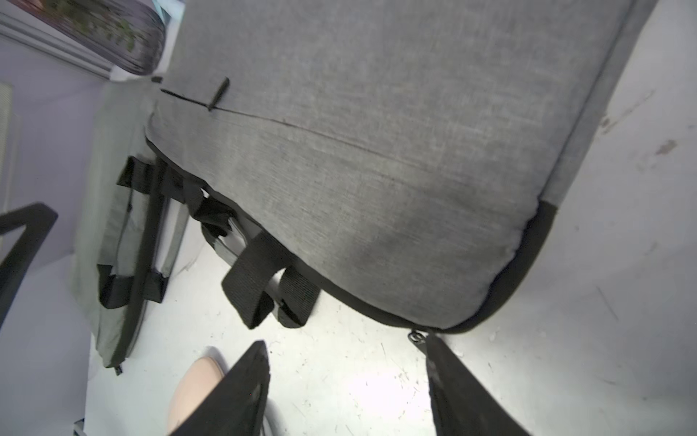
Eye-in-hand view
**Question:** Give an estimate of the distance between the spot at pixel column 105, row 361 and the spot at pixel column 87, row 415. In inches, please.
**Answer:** 8.4 inches.

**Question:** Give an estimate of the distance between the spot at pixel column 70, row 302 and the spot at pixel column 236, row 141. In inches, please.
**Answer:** 24.1 inches.

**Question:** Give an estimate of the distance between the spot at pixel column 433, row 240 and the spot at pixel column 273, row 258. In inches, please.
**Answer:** 4.0 inches.

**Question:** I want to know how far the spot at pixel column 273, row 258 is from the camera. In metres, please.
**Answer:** 0.162 metres.

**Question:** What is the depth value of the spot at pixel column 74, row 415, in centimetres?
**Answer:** 49.8 centimetres.

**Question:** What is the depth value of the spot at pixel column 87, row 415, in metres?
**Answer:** 0.450 metres.

